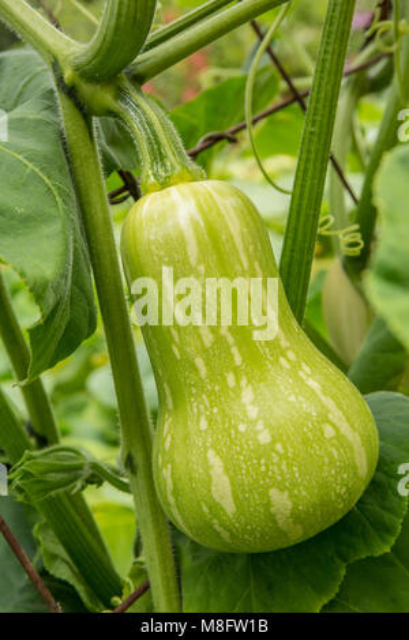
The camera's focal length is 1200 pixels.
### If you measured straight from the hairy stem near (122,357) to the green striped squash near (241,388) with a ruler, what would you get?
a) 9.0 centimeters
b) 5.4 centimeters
a) 9.0 centimeters

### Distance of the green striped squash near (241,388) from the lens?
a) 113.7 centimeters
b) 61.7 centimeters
b) 61.7 centimeters

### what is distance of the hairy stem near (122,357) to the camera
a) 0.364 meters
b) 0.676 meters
b) 0.676 meters

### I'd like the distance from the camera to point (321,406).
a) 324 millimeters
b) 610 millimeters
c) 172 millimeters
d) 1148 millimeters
b) 610 millimeters

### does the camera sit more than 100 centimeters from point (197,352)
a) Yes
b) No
b) No

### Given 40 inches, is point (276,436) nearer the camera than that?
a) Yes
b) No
a) Yes

